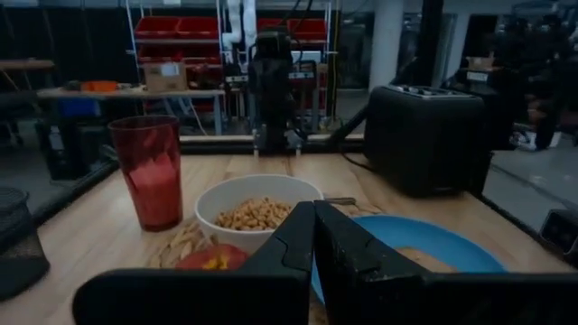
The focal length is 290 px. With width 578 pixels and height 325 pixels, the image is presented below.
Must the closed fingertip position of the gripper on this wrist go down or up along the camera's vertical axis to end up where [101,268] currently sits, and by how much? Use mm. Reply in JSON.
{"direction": "down", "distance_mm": 107}

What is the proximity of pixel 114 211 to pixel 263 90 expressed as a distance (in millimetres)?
331

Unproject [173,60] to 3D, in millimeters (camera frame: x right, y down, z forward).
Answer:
(-1696, -1525, 4215)

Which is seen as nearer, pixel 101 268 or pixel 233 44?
pixel 101 268

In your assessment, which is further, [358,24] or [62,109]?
[358,24]

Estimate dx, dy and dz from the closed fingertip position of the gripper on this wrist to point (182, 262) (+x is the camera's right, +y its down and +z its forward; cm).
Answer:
(-9.7, 5.9, 12.5)

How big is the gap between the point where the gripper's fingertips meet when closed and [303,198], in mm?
272

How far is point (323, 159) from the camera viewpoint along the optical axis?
2.383 feet

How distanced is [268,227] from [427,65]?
0.590 m

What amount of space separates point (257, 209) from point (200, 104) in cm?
371.9

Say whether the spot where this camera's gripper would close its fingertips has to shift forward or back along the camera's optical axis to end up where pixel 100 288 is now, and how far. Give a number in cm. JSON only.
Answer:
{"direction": "back", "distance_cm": 7.6}

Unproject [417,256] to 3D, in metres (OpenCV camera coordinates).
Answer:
(0.150, 0.109, 0.345)

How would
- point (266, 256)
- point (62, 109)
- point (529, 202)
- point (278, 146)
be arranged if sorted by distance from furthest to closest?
point (62, 109) > point (529, 202) > point (278, 146) > point (266, 256)

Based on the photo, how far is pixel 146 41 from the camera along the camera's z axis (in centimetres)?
410.4

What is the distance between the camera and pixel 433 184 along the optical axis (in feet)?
1.680

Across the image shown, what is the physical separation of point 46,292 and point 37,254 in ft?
0.165

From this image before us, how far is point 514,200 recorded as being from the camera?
7.734 feet

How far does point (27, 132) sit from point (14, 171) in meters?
1.065

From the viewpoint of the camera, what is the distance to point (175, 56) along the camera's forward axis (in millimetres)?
4245

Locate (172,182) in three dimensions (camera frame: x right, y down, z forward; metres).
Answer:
(-0.170, 0.025, 0.420)

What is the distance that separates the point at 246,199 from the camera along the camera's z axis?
400mm

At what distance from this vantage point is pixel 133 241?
15.90 inches

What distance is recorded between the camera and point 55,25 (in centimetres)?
381.1

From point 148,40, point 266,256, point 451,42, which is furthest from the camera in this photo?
point 451,42

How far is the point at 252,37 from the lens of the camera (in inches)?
98.73

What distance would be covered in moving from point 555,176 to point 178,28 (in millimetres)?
4905

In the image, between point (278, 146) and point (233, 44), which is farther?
point (233, 44)
